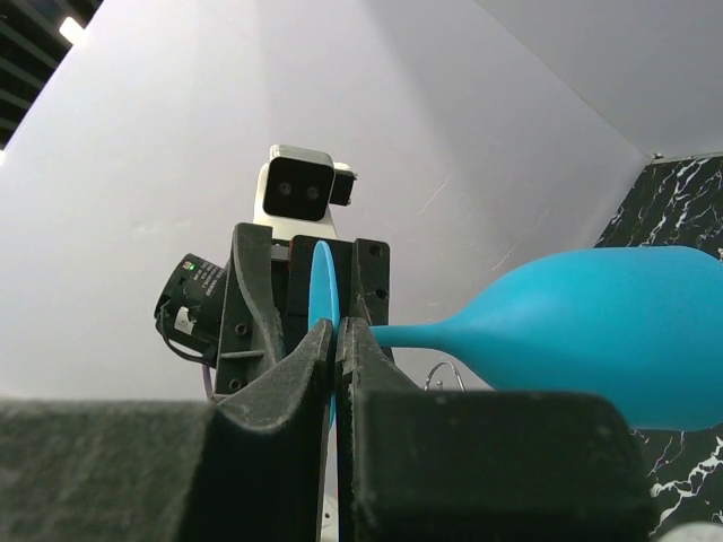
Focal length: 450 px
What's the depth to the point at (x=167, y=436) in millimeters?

32 mm.

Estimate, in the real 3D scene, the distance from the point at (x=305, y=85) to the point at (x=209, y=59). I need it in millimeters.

157 mm.

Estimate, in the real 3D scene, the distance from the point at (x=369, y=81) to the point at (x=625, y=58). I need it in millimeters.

415 mm.

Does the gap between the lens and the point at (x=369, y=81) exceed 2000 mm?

No.

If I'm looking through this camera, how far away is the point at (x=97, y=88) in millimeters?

682 mm.

